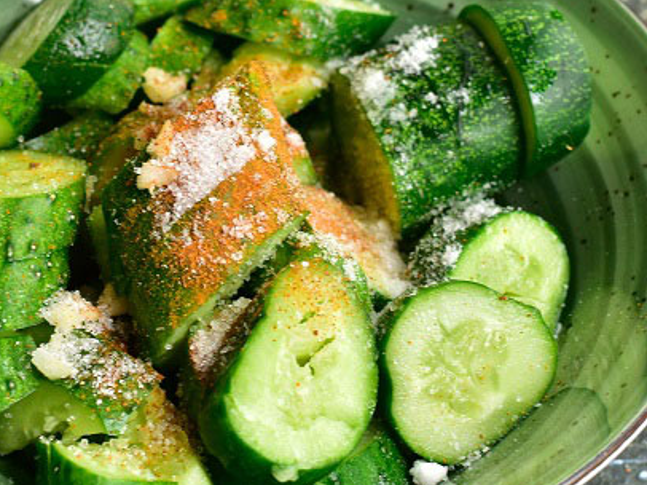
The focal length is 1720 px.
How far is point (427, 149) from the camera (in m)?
0.375
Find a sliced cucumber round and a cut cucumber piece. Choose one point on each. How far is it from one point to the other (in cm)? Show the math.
Sliced cucumber round: at (297, 380), depth ≈ 32.5 cm
Cut cucumber piece: at (199, 212), depth ≈ 34.2 cm
Difference across the image ≈ 3.7 cm
Depth difference = 34.2 - 32.5 = 1.7 cm
Total distance = sqrt(difference across the image^2 + depth difference^2) = sqrt(3.7^2 + 1.7^2) = 4.1 cm
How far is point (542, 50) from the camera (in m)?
0.377
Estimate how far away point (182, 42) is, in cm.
40.2
